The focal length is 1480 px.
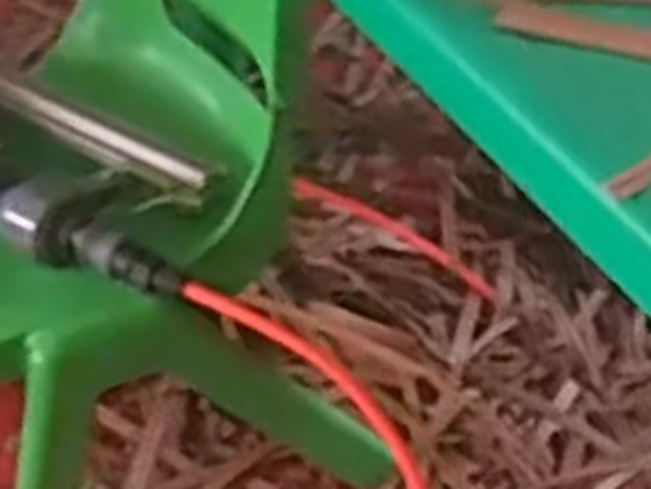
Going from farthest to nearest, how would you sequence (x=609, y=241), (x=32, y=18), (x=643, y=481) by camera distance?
(x=32, y=18) > (x=643, y=481) > (x=609, y=241)

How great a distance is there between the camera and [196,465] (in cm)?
115.3

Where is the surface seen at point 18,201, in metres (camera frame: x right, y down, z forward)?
(-0.185, -0.026, 0.901)

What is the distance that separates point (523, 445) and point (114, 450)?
1.057 feet

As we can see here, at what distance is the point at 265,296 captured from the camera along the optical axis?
122.6 centimetres

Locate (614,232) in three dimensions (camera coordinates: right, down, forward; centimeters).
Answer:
(12.4, -0.5, 62.9)

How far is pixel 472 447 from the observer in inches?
43.23

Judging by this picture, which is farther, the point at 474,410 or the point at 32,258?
the point at 474,410

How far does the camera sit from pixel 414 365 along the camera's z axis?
1162mm

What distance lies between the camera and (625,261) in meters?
0.627

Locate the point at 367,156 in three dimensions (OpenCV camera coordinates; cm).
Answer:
(4.3, -8.9, 150.4)

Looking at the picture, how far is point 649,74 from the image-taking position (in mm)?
698

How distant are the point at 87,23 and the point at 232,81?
0.124m

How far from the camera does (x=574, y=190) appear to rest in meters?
0.644

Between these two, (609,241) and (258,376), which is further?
(258,376)

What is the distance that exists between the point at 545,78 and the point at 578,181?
7.3 centimetres

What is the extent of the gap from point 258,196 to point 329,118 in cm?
62.8

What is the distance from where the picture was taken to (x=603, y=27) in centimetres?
72.3

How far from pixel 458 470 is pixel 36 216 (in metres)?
0.367

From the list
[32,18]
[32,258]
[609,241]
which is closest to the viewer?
[609,241]

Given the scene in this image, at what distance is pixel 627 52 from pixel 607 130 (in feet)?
0.197

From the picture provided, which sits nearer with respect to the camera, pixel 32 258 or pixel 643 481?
pixel 32 258

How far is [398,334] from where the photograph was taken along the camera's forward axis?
3.889 ft
